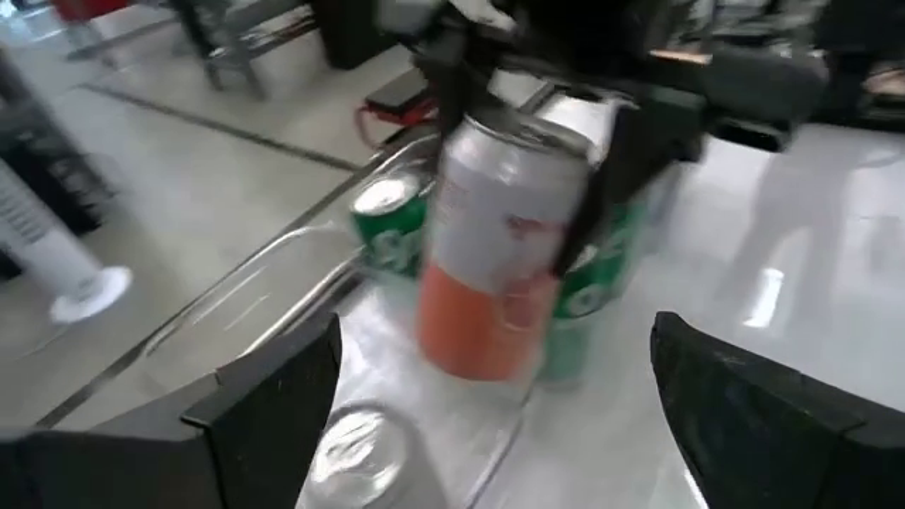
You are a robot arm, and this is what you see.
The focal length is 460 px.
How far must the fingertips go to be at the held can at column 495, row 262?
0.083 metres.
